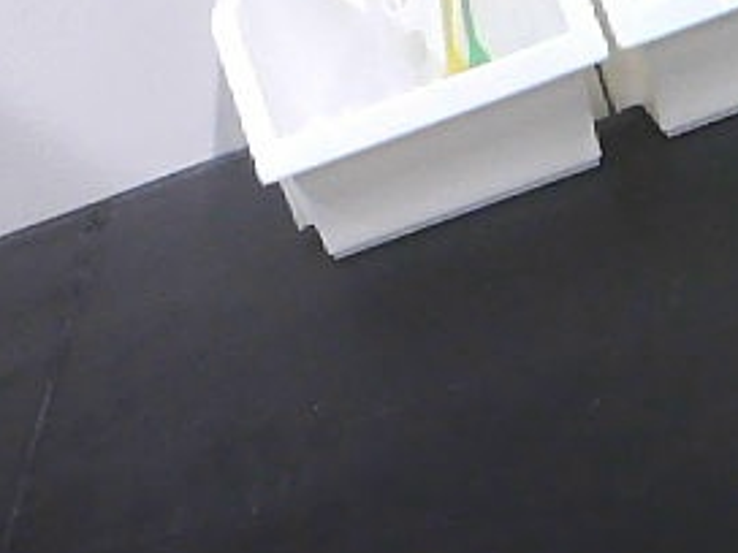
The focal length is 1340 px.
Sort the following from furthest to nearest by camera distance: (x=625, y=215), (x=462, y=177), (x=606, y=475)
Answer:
(x=462, y=177) → (x=625, y=215) → (x=606, y=475)

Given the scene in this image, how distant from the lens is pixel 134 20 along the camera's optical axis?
0.759m

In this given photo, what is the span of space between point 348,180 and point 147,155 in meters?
0.247

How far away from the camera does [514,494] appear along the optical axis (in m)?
0.402

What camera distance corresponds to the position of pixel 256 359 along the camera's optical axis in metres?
0.545

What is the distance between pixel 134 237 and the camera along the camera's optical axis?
0.719 m

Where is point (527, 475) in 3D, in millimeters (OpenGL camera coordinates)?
(49, -61, -408)

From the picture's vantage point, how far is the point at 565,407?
43.4 cm

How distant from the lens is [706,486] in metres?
0.373

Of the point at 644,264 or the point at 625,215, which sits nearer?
the point at 644,264

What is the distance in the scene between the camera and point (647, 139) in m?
0.595

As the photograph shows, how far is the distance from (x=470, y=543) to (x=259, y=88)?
250mm

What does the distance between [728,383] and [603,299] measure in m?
0.083

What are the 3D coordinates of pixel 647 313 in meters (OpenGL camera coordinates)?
(0.097, -0.013, -0.467)

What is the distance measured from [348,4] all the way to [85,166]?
0.182m

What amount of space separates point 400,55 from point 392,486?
0.339 meters

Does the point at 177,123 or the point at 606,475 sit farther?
the point at 177,123

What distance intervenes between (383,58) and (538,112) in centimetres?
17.0

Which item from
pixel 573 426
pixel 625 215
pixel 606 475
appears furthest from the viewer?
pixel 625 215

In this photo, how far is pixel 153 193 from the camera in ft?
2.538

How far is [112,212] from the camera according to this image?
77.0 cm

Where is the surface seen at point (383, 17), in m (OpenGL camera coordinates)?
(0.008, 0.140, -0.738)

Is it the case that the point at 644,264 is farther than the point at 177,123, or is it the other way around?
the point at 177,123
